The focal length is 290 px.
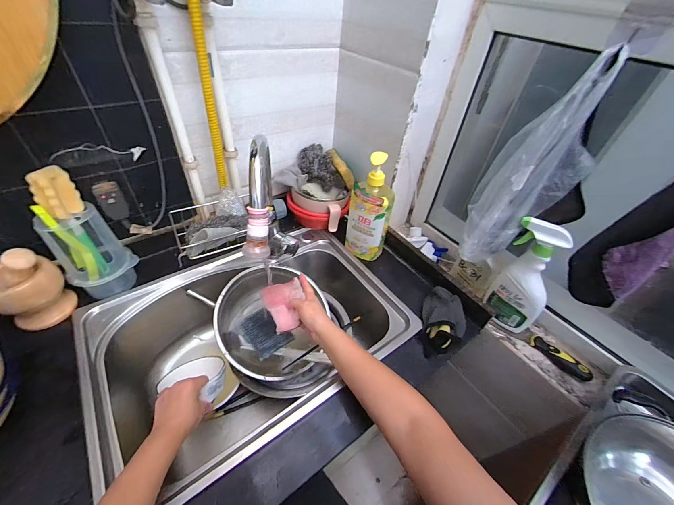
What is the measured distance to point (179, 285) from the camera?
638mm

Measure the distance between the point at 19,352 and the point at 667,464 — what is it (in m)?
1.083

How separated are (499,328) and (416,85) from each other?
1.764ft

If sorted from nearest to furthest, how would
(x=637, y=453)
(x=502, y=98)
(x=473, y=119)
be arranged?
(x=637, y=453) → (x=473, y=119) → (x=502, y=98)

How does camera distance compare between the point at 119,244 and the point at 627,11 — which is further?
the point at 119,244

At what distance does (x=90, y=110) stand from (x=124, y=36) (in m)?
0.137

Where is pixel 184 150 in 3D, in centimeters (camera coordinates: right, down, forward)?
(-31.7, -21.1, 59.3)

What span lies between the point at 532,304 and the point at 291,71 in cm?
72.0

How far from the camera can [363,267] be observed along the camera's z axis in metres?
0.707

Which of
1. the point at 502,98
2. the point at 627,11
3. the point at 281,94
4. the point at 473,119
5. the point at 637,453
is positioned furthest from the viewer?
the point at 502,98

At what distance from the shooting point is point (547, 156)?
462mm

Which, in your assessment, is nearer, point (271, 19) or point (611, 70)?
point (611, 70)

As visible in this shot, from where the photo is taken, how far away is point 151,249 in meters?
0.851

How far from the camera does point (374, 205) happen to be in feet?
2.047

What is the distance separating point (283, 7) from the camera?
57.0cm

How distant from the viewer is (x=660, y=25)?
1.183ft

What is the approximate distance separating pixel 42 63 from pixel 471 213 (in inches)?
26.91

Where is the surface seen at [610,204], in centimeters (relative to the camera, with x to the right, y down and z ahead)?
(48.9, -8.6, 51.2)

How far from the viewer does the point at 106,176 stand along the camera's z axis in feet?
1.806

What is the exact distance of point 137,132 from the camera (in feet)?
1.786

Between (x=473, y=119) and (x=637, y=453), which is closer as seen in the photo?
(x=637, y=453)

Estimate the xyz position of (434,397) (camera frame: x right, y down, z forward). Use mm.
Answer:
(291, 434, 854)

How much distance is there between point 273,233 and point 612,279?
64.4 cm
